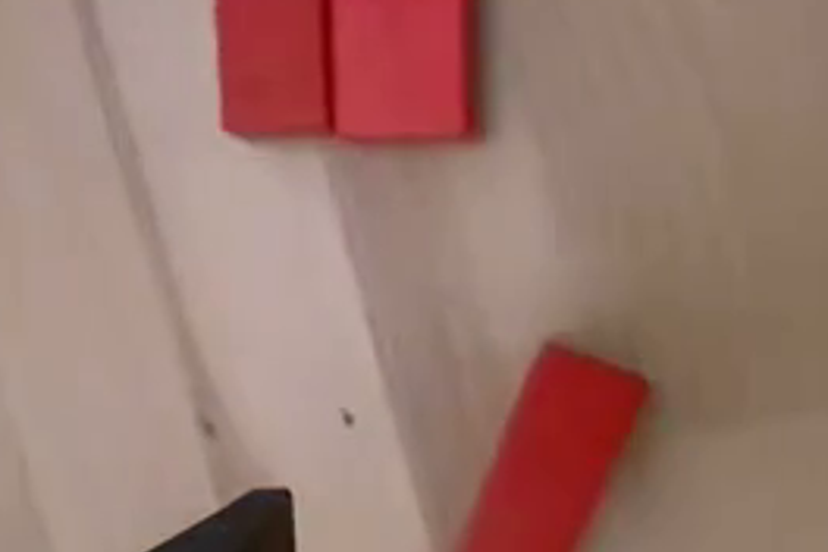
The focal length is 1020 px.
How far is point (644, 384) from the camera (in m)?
0.224
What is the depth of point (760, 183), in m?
0.227
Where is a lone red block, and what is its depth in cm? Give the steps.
Position in the image: (537, 515)
Edges: (476, 493), (586, 541)
Size in pixels = sqrt((586 - 476)^2 + (541 - 493)^2) = 120 px
True size: about 2.6 cm
Depth = focal length * true size / size in pixels = 1020 * 2.6 / 120 = 22.1 cm
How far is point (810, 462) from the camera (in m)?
0.232
